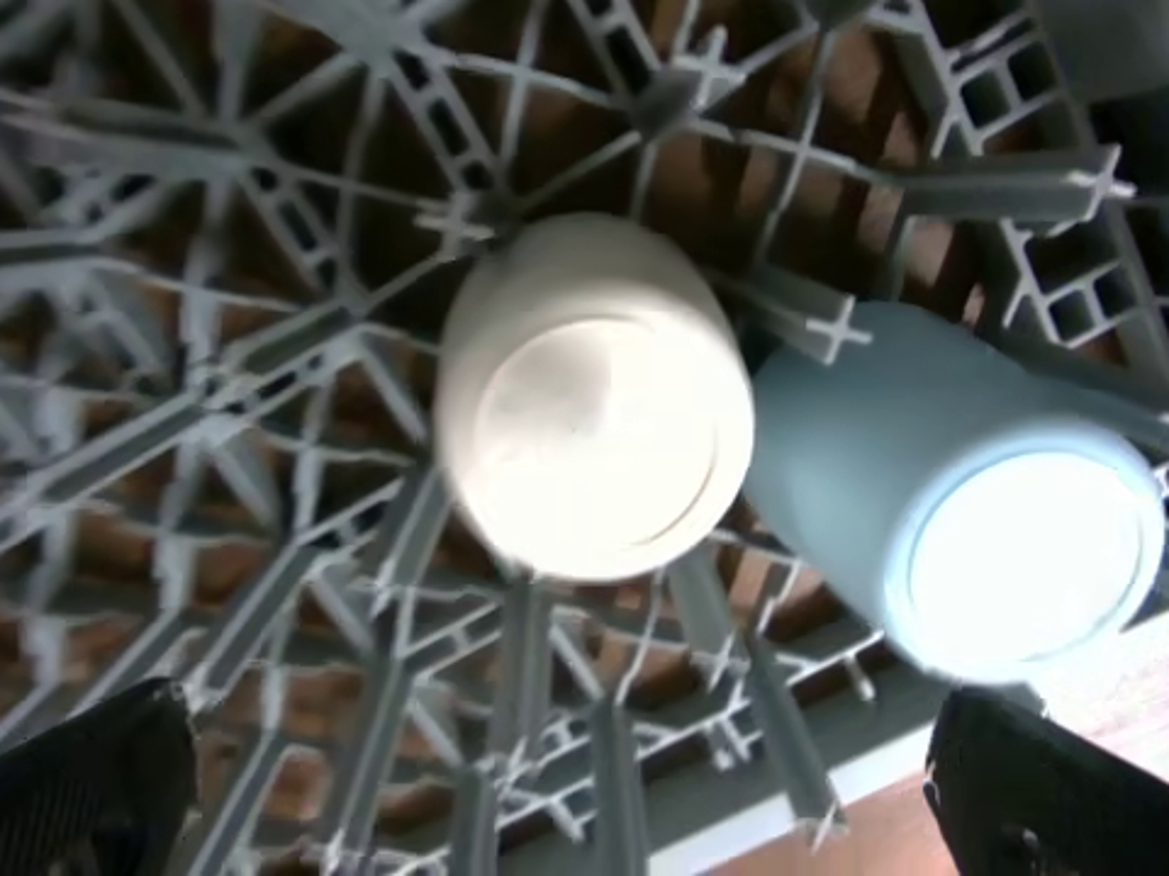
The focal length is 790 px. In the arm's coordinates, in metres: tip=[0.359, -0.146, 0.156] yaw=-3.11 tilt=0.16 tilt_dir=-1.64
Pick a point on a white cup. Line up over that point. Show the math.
White cup: at (593, 400)
Where the gripper would land: (561, 536)
Offset right in the picture ≈ 0.006 m
Offset up in the picture ≈ 0.028 m
Picture right, in the arm's axes = (cos(yaw), sin(yaw)) = (cos(-3.11), sin(-3.11)) = (-1.000, -0.032)
Picture up, in the arm's axes = (-sin(yaw), cos(yaw)) = (0.032, -1.000)
Move = offset right · picture right + offset up · picture up = 0.006 · (-1.000, -0.032) + 0.028 · (0.032, -1.000) = (-0.005, -0.028) m
Goal = tip + move = (0.359, -0.146) + (-0.005, -0.028) = (0.354, -0.174) m
Distance to move = √((-0.005)² + (-0.028)²) = 0.028 m
Lined up to begin with (within 0.02 m)? 0.028 ≥ 0.02, so no
